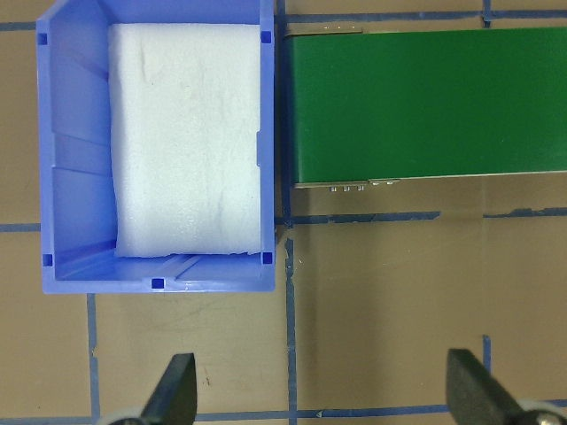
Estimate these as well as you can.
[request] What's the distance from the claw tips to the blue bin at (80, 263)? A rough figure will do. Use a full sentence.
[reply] The straight-line distance between the gripper tips and the blue bin is 314 millimetres.
